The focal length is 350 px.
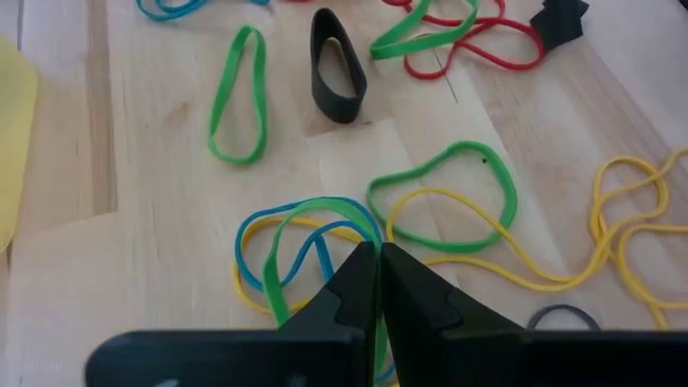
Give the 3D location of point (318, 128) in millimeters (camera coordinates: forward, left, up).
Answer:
(166, 13, 32)

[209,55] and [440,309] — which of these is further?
[209,55]

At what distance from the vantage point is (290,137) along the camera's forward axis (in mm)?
164

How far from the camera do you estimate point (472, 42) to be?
0.187 m

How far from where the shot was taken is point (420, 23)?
19.0cm

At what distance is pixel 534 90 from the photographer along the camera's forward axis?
176 mm

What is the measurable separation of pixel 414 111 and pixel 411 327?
121 millimetres

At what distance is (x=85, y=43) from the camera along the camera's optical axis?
18.3 cm

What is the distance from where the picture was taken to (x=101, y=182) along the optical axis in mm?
155

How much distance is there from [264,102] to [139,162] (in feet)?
0.211

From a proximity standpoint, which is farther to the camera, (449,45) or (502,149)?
(449,45)

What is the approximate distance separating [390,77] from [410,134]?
3.4cm

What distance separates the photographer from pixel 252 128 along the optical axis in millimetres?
166

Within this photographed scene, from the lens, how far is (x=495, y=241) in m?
0.146

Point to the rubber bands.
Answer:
[441,199]

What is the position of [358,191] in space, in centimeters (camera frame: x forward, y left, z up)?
(15.4, -0.5, 0.2)

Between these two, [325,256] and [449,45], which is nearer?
[325,256]

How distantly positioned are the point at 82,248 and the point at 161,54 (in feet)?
0.342
